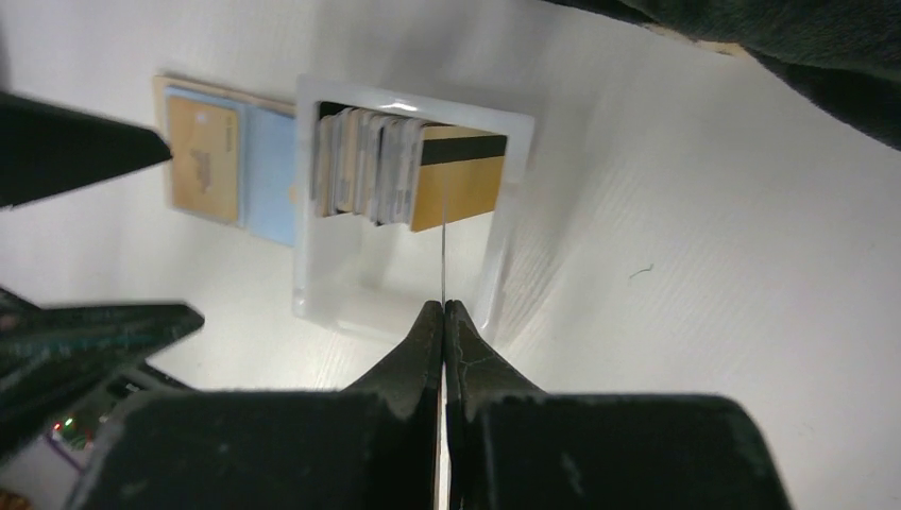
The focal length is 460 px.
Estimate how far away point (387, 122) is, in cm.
22.3
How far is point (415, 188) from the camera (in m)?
0.23
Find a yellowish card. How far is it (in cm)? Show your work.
Pixel: (201, 122)
Edge pixels: (202, 103), (202, 214)
Size in the image = 214 - 103 = 111 px
Physical size ≈ 8.5 cm
Distance from the camera = focal length * physical size / size in the image = 460 * 8.5 / 111 = 35.2 cm
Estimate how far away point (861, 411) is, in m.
0.30
